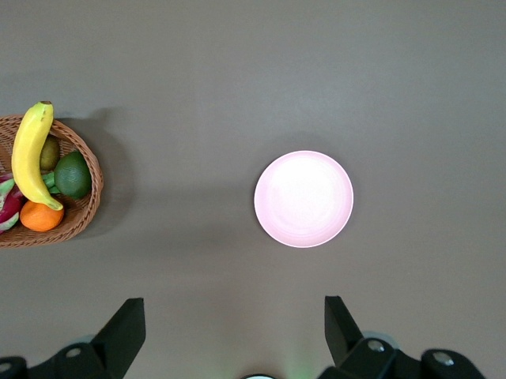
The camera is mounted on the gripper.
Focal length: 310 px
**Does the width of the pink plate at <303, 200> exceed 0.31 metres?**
no

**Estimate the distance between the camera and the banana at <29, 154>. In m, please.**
roughly 0.527 metres

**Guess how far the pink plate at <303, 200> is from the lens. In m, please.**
roughly 0.623 metres

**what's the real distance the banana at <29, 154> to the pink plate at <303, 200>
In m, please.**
roughly 0.508 metres

